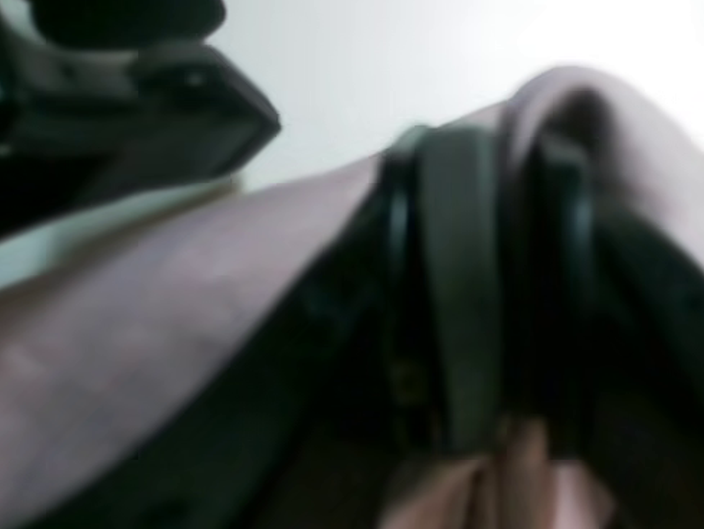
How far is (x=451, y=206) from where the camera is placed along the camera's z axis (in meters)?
0.096

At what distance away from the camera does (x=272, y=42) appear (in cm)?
21.2

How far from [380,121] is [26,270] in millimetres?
91

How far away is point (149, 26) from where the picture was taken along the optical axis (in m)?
0.197

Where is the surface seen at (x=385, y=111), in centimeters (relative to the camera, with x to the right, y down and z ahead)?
(1.0, -4.1, 21.1)

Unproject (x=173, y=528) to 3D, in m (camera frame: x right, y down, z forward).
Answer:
(-0.012, 0.018, 0.060)

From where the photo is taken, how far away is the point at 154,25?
19.7 cm

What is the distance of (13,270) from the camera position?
202 millimetres

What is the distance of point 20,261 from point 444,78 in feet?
0.368

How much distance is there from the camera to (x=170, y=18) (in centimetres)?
19.7

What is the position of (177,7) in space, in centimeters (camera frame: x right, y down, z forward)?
(-4.0, -6.1, 19.7)

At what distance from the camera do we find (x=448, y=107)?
21.1 centimetres

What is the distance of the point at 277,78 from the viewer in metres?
0.211

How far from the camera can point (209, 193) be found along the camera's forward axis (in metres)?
0.211
